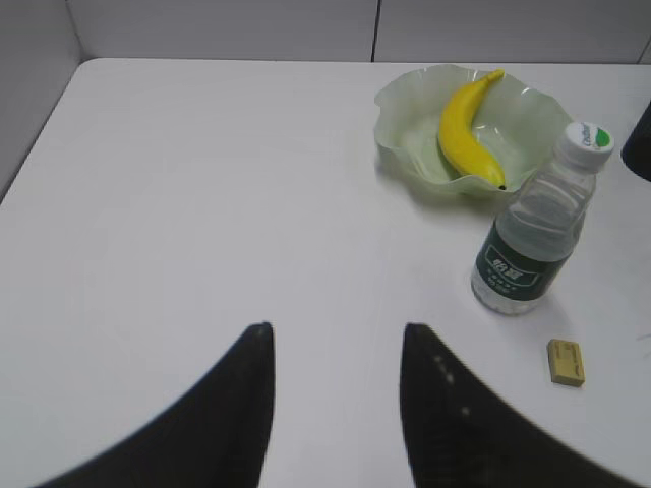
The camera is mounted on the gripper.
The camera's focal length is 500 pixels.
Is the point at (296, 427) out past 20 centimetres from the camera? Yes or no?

yes

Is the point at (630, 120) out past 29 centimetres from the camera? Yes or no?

yes

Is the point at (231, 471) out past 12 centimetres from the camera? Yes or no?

no

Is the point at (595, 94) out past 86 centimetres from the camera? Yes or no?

no

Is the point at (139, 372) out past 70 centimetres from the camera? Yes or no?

no

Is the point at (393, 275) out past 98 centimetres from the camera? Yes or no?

no

